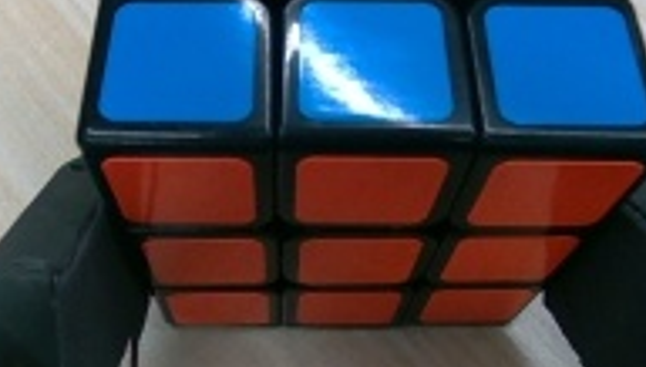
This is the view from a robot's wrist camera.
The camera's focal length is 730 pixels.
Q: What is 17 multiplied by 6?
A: It is 102.
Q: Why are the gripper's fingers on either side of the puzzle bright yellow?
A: The gripper's fingers are not yellow; they are black.
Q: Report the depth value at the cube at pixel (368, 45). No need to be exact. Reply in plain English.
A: The estimated depth of the cube at pixel (368, 45) from the camera is 64 mm.
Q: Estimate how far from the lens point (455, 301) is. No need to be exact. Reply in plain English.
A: From the viewpoint of this photo, point (455, 301) is 95 mm away.
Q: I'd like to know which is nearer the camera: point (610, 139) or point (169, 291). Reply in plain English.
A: Of the two, point (610, 139) and point (169, 291), the one nearest the camera is point (610, 139).
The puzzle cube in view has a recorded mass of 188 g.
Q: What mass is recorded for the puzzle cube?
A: The puzzle cube's recorded mass is 188 g.
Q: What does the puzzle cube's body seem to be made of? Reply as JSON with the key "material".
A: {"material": "plastic"}
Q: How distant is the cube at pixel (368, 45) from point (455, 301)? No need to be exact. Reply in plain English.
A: Taking depth into account, point (455, 301) and the cube at pixel (368, 45) are 43 mm apart.
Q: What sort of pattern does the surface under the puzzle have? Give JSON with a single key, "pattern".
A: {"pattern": "wood grain"}
